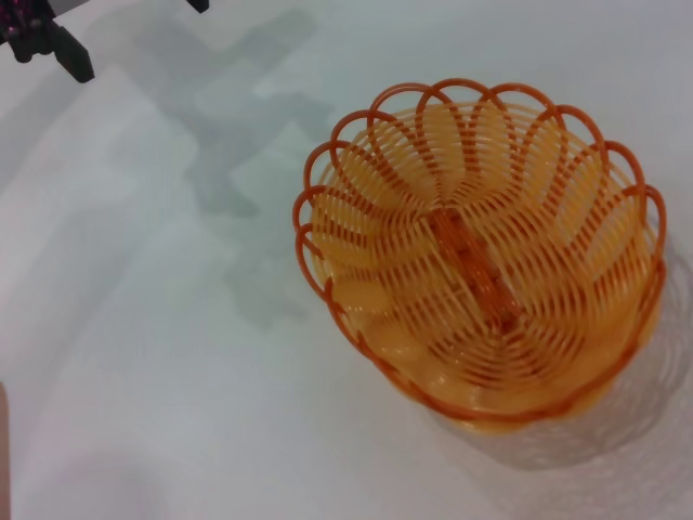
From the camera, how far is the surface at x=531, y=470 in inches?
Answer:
approximately 10.3 inches
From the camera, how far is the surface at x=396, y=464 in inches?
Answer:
approximately 10.9 inches
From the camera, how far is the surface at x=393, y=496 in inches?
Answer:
approximately 10.6 inches
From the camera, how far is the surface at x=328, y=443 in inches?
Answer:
approximately 11.4 inches
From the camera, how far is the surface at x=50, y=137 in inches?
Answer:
approximately 19.9 inches
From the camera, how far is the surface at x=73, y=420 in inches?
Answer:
approximately 13.2 inches
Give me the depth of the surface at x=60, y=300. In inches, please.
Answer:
approximately 15.4 inches
